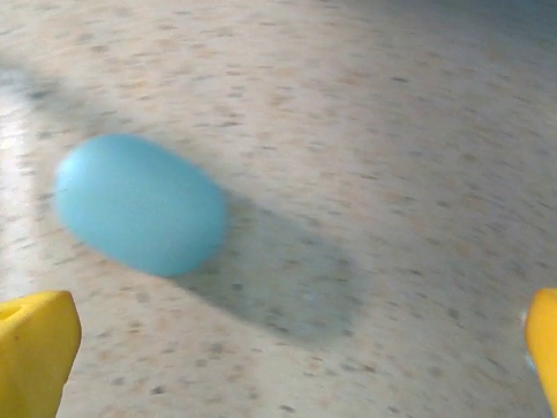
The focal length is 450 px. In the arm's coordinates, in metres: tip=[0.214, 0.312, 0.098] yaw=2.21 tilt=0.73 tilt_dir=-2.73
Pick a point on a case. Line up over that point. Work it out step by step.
Case: at (140, 201)
Spot straight below the gripper: (256, 289)
Error right in the picture ≈ -0.042 m
Error up in the picture ≈ 0.030 m
Picture right, in the arm's axes = (cos(yaw), sin(yaw)) = (cos(2.21), sin(2.21)) = (-0.597, 0.803)
Picture up, in the arm's axes = (-sin(yaw), cos(yaw)) = (-0.803, -0.597)
Move = error right × picture right + error up × picture up = -0.042 × (-0.597, 0.803) + 0.030 × (-0.803, -0.597) = (0.001, -0.052) m
Goal = tip + move = (0.214, 0.312) + (0.001, -0.052) = (0.215, 0.260) m
Length of the move = √(0.001² + (-0.052)²) = 0.052 m
Lined up before moving (within 0.02 m)? 0.052 ≥ 0.02, so no
